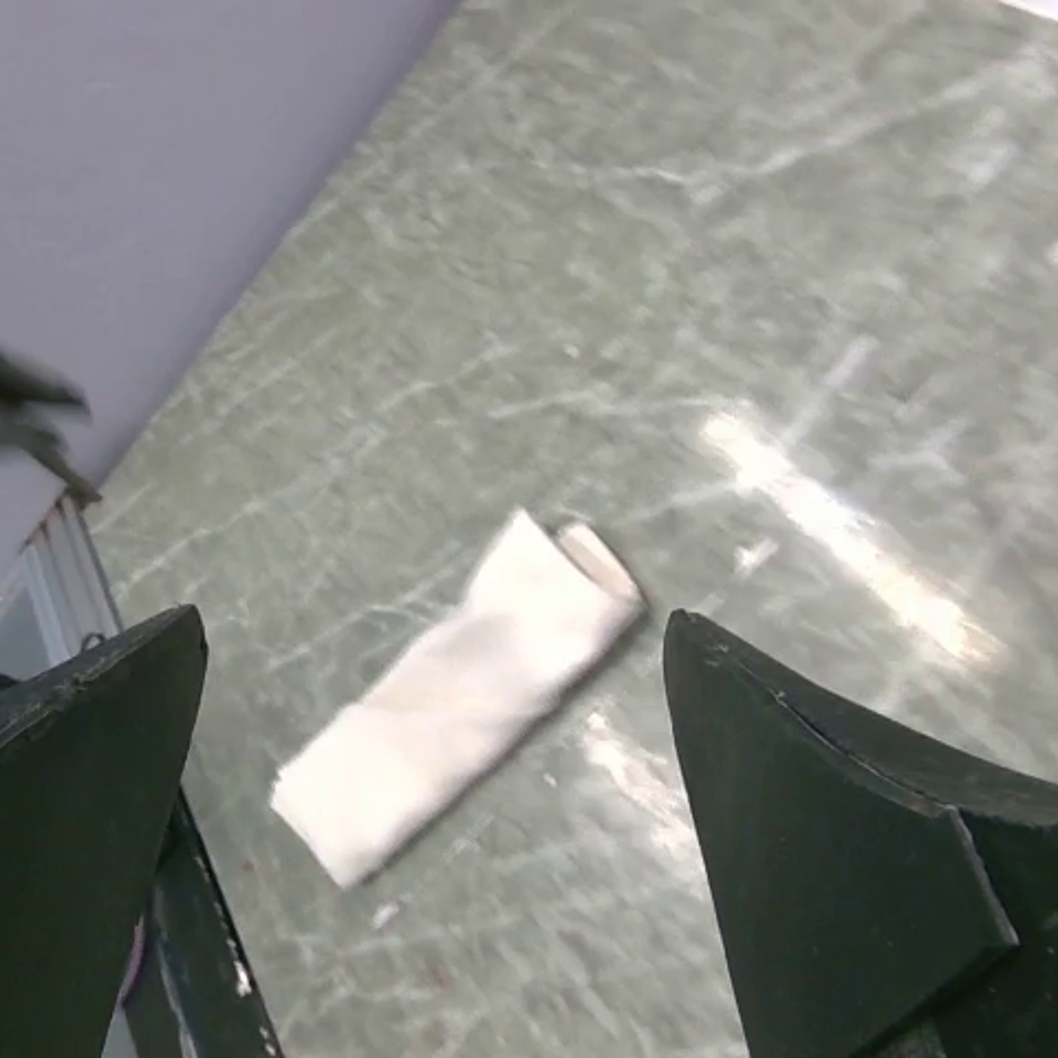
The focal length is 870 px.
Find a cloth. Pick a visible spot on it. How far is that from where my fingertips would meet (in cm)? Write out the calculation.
Where the fingertips would meet: at (428, 632), depth ≈ 14.9 cm
Cloth: at (547, 605), depth ≈ 47.6 cm
Ahead = object depth − fingertip depth = 47.6 − 14.9 = 32.7 cm
Right of the fingertips ≈ 5.4 cm
Down from the fingertips ≈ 2.6 cm
Distance = √(ahead² + right² + down²) = √(32.7² + 5.4² + 2.6²) = 33.2 cm
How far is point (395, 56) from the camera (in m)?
0.731
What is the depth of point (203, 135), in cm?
69.8
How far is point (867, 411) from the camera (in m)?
0.425
